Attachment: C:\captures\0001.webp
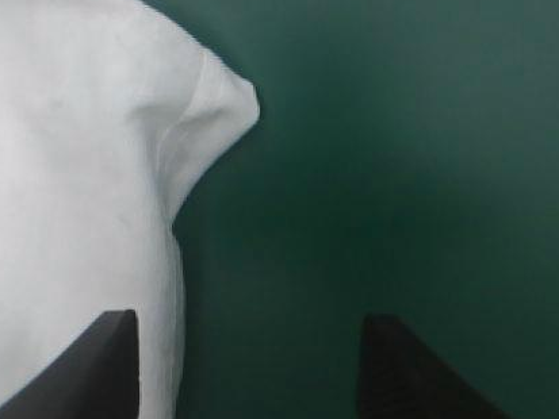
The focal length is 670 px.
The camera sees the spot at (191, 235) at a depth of 7.4 inches.
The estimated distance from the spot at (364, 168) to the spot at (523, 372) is 2.8 inches.
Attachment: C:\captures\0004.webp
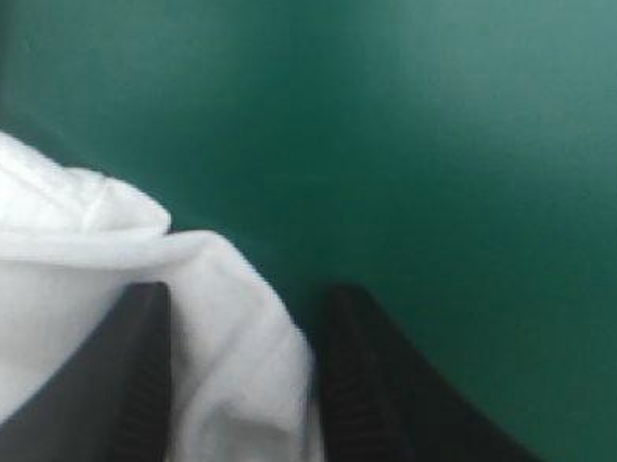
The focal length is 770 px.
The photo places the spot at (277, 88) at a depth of 4.3 inches.
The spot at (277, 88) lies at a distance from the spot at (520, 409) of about 2.6 inches.
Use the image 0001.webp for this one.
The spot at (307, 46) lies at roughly 6.9 inches from the camera.
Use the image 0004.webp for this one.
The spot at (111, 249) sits 4.2 inches from the camera.
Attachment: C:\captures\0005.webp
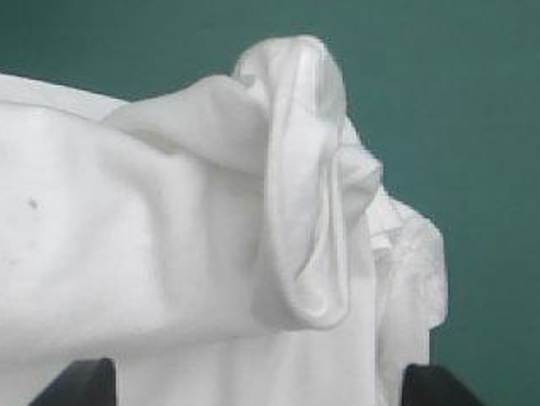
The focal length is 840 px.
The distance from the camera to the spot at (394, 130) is 9.3 inches.
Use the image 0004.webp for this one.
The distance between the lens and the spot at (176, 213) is 4.6 inches.
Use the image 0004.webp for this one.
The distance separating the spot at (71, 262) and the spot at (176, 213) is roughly 0.7 inches.
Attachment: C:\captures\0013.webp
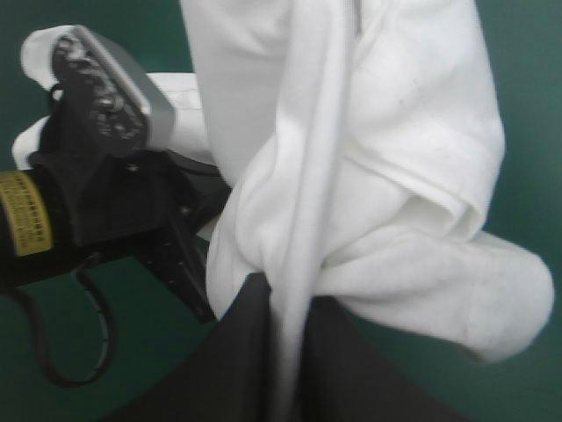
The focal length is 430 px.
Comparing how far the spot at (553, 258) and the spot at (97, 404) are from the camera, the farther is the spot at (97, 404).
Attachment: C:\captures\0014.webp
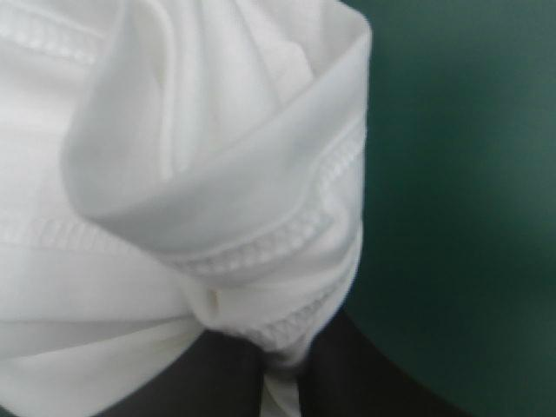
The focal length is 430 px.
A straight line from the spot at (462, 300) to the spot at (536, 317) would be 0.7 inches long.
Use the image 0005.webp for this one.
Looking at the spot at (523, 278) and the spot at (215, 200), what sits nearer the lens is the spot at (215, 200).
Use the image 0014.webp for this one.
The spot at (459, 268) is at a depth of 4.5 inches.
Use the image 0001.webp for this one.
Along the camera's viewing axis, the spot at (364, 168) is 7.1 inches out.
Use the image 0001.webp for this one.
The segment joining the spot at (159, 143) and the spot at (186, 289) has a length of 1.9 inches.
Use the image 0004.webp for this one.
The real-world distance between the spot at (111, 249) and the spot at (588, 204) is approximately 2.7 inches.
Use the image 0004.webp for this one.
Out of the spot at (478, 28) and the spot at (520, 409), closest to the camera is the spot at (478, 28).
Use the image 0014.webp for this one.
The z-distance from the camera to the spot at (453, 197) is 4.3 inches.
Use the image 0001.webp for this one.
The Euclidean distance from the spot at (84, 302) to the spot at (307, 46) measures 3.5 inches.
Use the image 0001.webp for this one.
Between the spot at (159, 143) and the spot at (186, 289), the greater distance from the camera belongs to the spot at (186, 289).
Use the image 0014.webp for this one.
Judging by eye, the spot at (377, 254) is 4.7 inches from the camera.
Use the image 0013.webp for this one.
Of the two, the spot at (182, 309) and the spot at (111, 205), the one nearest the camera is the spot at (111, 205).
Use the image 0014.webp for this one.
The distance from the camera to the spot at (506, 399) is 4.6 inches.
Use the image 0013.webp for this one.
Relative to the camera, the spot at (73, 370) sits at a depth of 16.8 inches.
